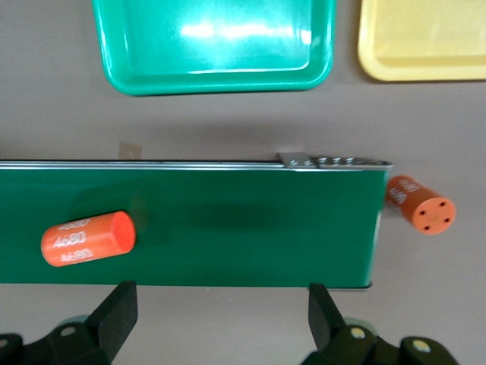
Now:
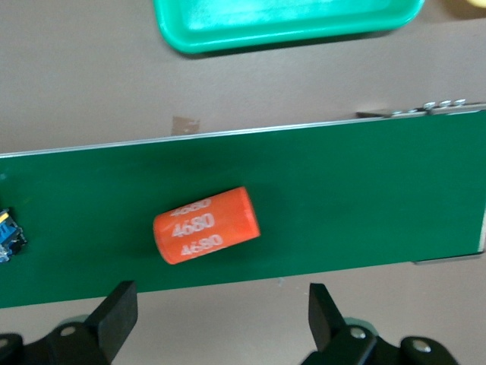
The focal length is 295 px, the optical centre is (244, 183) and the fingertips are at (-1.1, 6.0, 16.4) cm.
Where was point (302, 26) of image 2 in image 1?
[226, 81]
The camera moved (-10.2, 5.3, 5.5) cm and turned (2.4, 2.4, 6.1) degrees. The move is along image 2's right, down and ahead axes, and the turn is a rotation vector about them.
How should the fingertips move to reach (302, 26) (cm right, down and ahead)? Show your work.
Match in image 1: (226, 81)
Lens distortion: small
Without the rotation = (226, 81) rotated by (-2.4, -2.4, -6.1) degrees = (204, 97)
Disparity in x = 204 - 302 = -98 px
Pixels from centre = 204 - 244 = -40 px
Depth = (focal length · move right - pixels from centre · move ahead) / disparity = (295 · (-10.2) - (-40) · 5.5) / (-98) = (-3009 - (-220)) / (-98) = -2789 / (-98) = 28.5 cm
Right of the camera = (x - centre x) · depth / focal length = (302 - 244) · 28.5 / 295 = 5.6 cm
Down from the camera = (y - centre y) · depth / focal length = (26 - 183) · 28.5 / 295 = -15.2 cm
From the fingertips = (right, down, depth) - fingertips = (5.6, -15.2, 28.5) - (-1.1, 6.0, 16.4) = (6.7, -21.2, 12.1) cm
Is that point where the fingertips would close? no
